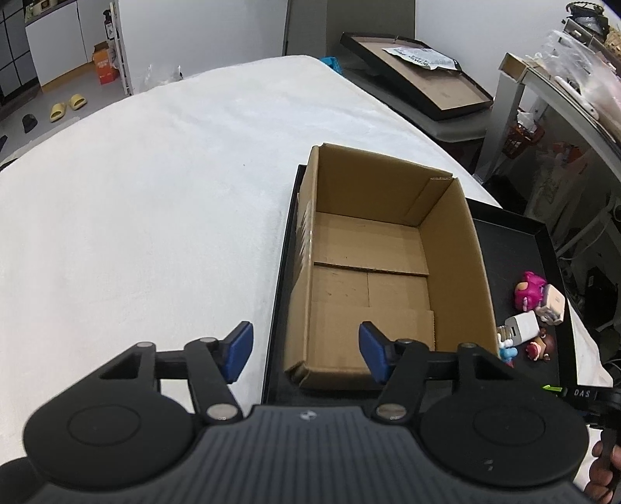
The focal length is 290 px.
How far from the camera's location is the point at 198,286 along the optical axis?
0.28 m

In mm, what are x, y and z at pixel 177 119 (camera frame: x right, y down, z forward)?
(-226, -243, 423)

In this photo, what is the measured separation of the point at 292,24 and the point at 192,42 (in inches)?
22.59

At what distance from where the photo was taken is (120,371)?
0.244ft

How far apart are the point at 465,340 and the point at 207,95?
1.863ft

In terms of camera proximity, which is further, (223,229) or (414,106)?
(414,106)

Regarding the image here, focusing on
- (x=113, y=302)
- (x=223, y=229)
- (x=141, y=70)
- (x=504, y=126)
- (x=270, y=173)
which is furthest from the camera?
(x=141, y=70)

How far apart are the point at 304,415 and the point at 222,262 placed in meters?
0.25

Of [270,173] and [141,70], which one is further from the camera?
[141,70]

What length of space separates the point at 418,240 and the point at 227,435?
0.32m

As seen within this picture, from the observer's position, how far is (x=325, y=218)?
32.1 centimetres

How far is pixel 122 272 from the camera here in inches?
10.72

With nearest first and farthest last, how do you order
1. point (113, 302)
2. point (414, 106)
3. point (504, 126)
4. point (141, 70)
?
point (113, 302)
point (504, 126)
point (414, 106)
point (141, 70)

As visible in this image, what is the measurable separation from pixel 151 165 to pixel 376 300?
355mm

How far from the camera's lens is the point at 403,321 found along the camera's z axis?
0.886ft

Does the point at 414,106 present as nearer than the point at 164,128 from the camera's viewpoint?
No

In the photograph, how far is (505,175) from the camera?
765 mm

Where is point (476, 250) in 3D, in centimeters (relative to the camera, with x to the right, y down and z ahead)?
(14.9, -0.7, 22.3)

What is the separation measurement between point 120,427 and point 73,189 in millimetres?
447

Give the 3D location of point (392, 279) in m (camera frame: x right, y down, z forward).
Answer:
(0.092, 0.023, 0.298)

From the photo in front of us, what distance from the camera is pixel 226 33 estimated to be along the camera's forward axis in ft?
3.70

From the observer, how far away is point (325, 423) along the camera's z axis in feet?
0.18

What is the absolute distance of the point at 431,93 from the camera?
0.60 metres
